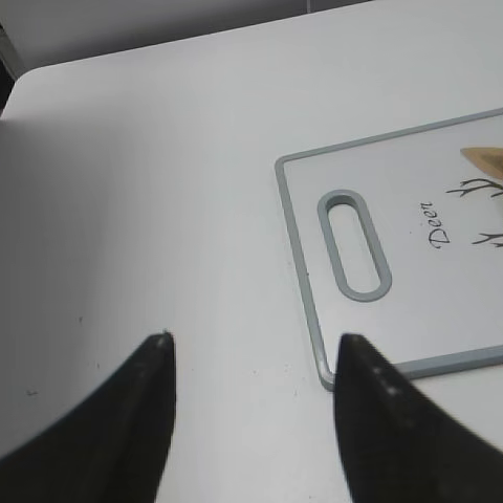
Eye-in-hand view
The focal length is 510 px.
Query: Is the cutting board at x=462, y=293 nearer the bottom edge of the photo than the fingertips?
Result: no
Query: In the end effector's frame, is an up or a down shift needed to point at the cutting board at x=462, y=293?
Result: down
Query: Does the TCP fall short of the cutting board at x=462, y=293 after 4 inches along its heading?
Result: yes
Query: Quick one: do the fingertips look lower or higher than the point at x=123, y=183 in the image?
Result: lower
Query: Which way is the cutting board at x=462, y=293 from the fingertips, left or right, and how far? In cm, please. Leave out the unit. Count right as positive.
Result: 14.6
